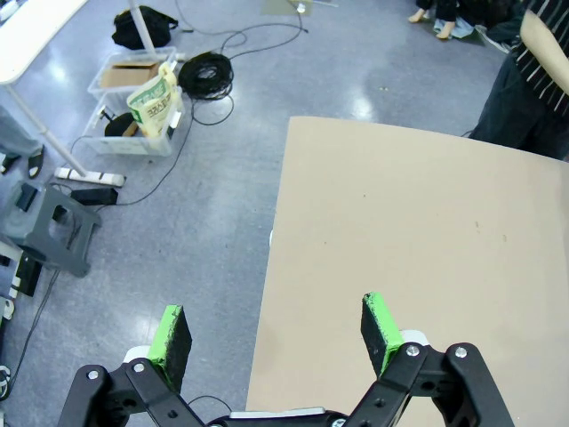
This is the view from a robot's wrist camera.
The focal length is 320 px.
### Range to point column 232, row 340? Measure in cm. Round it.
Roughly 130 centimetres.

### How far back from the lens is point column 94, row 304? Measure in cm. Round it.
Estimated at 139 centimetres.

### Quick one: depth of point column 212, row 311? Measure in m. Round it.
Approximately 1.35 metres.

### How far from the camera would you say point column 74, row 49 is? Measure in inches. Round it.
Estimated at 91 inches.

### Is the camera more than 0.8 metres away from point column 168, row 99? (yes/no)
Yes.

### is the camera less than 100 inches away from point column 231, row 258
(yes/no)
Yes.

